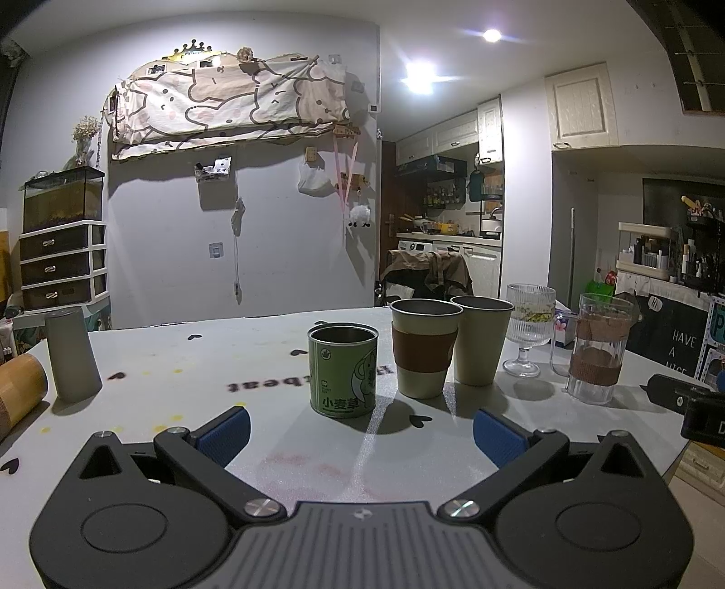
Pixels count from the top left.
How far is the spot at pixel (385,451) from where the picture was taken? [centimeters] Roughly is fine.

28 centimeters

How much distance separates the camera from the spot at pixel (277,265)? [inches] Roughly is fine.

49 inches

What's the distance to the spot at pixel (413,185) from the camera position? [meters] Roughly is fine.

3.41 meters

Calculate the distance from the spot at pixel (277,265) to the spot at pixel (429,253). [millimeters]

656 millimeters

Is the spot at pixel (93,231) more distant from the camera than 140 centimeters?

Nope

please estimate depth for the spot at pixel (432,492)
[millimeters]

230 millimeters

